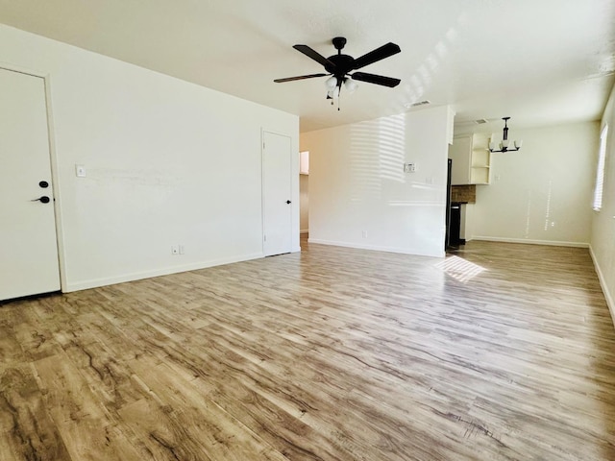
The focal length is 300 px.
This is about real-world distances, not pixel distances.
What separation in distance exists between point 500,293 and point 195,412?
307cm

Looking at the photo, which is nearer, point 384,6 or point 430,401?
point 430,401

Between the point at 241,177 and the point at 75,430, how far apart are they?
3.84 metres

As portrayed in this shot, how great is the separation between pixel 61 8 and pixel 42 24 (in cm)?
42

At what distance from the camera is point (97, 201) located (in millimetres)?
3281

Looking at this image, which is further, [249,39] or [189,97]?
[189,97]

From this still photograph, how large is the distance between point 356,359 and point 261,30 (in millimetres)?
2843

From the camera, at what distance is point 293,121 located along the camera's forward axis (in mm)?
5508

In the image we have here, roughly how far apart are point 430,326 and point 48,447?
2.26 meters

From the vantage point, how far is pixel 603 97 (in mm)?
4434

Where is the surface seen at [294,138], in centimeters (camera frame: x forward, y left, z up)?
(557, 24, 170)

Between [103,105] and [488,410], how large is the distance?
4202 millimetres

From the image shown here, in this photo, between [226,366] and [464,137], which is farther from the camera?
[464,137]

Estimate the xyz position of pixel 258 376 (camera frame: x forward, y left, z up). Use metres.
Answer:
(1.64, 0.27, -0.80)

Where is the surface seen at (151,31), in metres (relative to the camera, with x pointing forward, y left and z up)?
(2.77, 1.44, 1.84)

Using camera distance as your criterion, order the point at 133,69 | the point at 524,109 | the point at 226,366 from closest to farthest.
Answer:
the point at 226,366, the point at 133,69, the point at 524,109

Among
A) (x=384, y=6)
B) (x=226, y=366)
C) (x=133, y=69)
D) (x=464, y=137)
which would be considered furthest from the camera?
(x=464, y=137)

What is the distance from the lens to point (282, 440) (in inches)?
47.1

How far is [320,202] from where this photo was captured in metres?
6.68

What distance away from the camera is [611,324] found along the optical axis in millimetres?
2344

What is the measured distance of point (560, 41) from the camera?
287 cm

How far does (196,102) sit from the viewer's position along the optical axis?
405cm

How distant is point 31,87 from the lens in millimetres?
2861
